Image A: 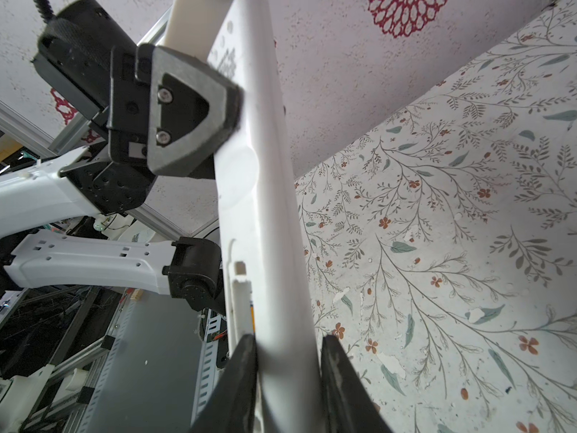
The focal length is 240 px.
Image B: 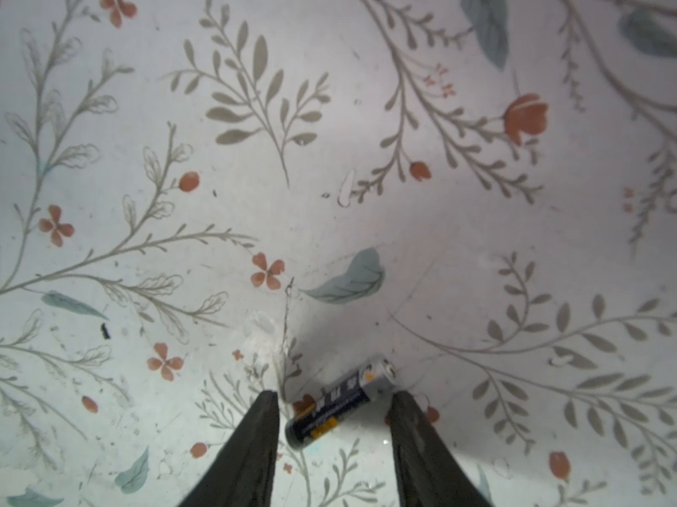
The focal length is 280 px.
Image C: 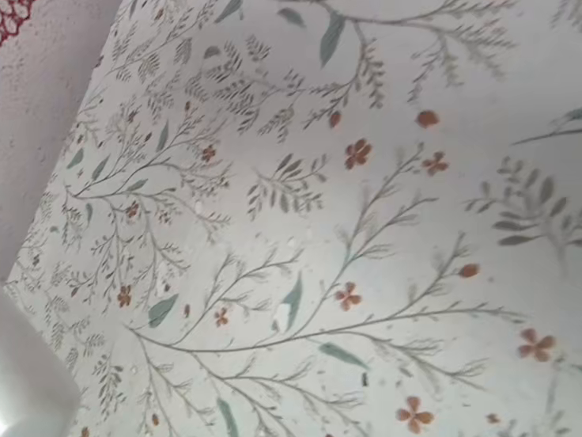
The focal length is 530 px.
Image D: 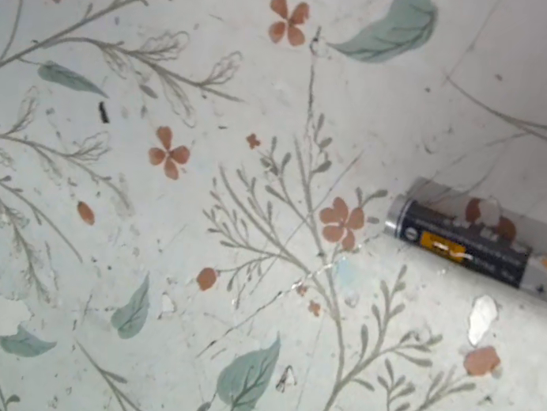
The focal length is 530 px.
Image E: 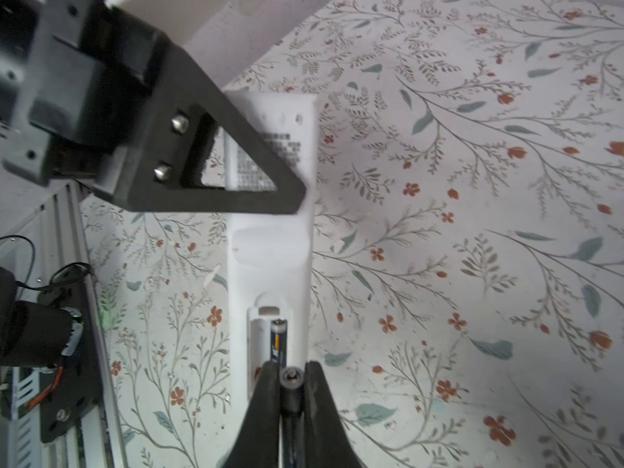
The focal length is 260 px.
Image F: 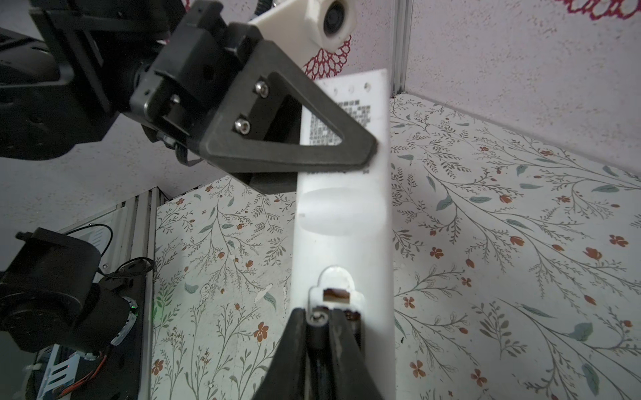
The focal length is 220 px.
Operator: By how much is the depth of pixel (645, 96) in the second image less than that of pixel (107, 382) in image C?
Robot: 313 mm
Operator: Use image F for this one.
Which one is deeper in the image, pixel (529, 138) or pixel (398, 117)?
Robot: pixel (398, 117)
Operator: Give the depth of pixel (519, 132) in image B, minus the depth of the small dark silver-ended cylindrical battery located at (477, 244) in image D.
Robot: -30 mm
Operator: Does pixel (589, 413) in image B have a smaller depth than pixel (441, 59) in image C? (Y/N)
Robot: Y
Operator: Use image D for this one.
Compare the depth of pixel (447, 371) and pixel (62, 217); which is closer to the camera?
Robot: pixel (447, 371)
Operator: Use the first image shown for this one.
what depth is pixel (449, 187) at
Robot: 339 mm
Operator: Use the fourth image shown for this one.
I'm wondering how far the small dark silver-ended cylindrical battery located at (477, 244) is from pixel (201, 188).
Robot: 83 mm
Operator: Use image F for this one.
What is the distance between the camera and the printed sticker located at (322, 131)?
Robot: 119 mm
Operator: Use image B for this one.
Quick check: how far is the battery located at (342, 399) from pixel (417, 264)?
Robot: 49 mm
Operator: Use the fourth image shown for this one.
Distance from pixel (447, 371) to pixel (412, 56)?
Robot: 73 mm
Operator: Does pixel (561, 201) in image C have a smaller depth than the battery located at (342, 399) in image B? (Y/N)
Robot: N
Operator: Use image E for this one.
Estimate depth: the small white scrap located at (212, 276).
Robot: 304 mm
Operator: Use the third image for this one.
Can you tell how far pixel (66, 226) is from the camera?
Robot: 508 mm
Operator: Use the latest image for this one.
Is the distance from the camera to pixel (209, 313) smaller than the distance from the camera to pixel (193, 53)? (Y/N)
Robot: N
